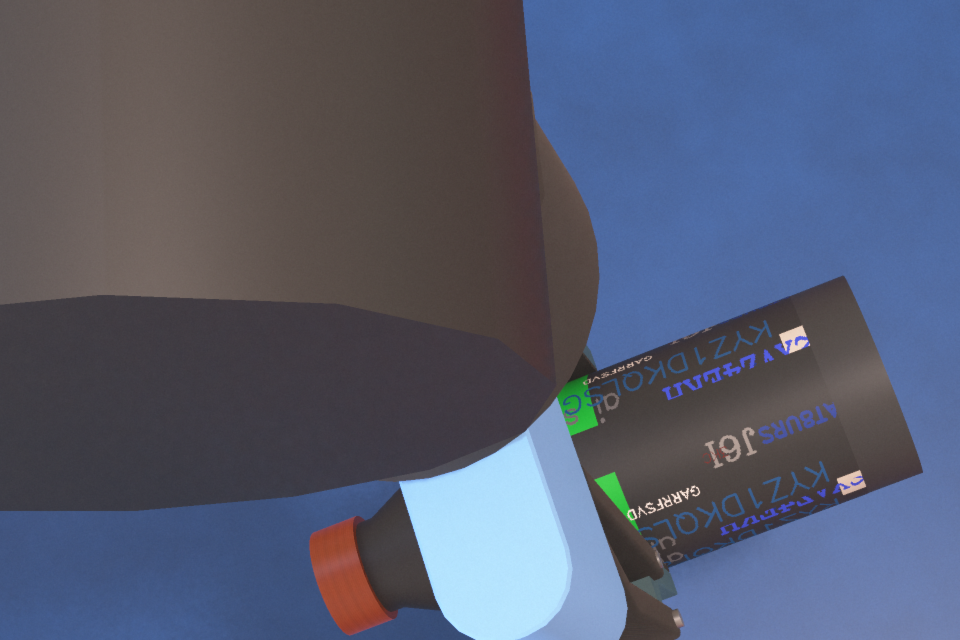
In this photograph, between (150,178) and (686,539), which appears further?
(686,539)

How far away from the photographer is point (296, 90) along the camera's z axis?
0.186m

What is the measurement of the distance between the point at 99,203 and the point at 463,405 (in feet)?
0.200

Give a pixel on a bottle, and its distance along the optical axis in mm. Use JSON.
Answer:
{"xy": [686, 446], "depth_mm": 489}

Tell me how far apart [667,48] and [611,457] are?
12.15 inches

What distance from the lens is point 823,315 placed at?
49.2 cm

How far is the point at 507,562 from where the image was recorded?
33.3 centimetres

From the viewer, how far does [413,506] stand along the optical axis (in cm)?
34.0

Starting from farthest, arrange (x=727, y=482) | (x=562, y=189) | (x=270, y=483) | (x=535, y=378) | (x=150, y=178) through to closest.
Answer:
(x=727, y=482)
(x=562, y=189)
(x=270, y=483)
(x=535, y=378)
(x=150, y=178)

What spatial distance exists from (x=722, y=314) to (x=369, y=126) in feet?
1.808

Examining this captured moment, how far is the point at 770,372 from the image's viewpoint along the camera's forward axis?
0.488 meters

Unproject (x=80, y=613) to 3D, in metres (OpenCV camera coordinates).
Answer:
(-0.149, 0.109, 0.718)

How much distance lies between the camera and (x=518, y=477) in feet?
1.104

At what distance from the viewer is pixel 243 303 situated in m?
0.178

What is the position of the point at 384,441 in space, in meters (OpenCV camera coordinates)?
(-0.012, 0.015, 0.237)

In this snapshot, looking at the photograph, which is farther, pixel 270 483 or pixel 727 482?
pixel 727 482

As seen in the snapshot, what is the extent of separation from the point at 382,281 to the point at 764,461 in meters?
0.314

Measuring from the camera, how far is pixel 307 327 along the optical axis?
0.615ft
